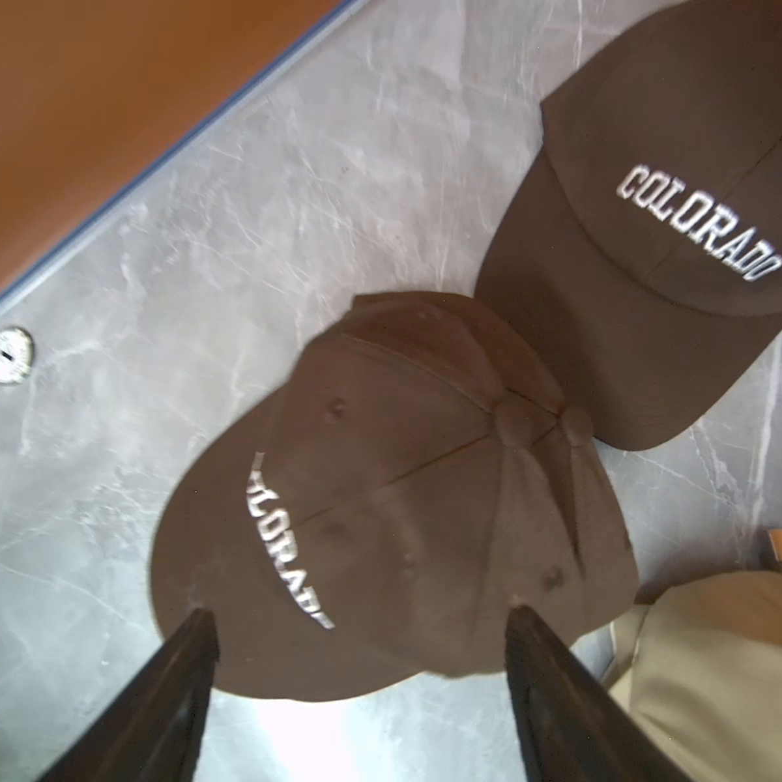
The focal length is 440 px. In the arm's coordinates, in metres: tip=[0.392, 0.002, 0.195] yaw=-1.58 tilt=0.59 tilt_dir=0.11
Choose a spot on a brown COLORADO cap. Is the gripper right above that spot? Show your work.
Brown COLORADO cap: at (401, 500)
Spot straight below the gripper: (378, 553)
Error right in the picture ≈ 0.009 m
Error up in the picture ≈ 0.018 m
Picture right, in the arm's axes = (cos(yaw), sin(yaw)) = (cos(-1.58), sin(-1.58)) = (-0.009, -1.000)
Picture up, in the arm's axes = (-sin(yaw), cos(yaw)) = (1.000, -0.009)
Move = error right × picture right + error up × picture up = 0.009 × (-0.009, -1.000) + 0.018 × (1.000, -0.009) = (0.018, -0.009) m
Target = tip + move = (0.392, 0.002) + (0.018, -0.009) = (0.410, -0.007) m
Distance to move = √(0.018² + (-0.009)²) = 0.02012 m
Lined up (within 0.02 m)? 0.02012 ≥ 0.02, so no
